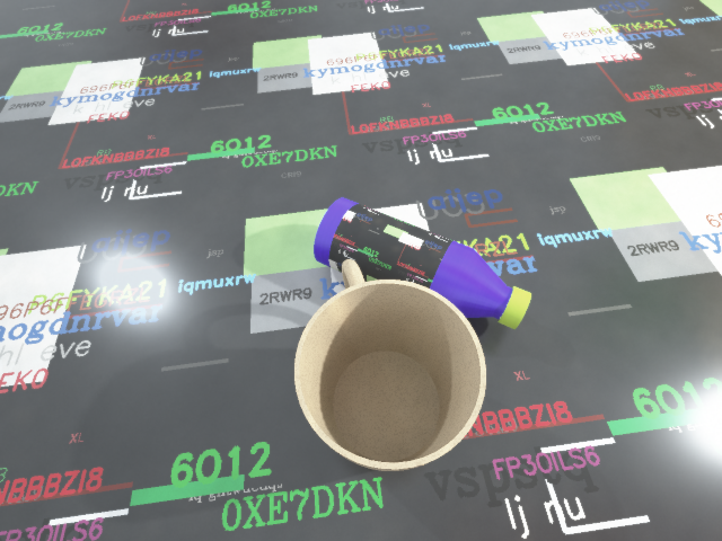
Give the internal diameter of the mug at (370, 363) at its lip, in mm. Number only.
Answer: 92
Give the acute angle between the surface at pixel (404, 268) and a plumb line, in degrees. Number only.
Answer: 49
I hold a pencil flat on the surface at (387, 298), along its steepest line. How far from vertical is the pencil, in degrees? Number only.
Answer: 1
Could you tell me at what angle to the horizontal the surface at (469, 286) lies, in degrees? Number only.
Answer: 38
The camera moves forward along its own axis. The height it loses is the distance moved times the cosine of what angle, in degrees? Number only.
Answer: 31
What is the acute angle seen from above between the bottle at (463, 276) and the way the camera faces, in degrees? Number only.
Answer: 57
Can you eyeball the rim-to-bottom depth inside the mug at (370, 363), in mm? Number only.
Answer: 96
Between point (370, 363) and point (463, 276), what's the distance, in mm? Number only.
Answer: 97
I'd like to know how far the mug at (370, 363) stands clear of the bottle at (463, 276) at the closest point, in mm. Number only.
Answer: 13
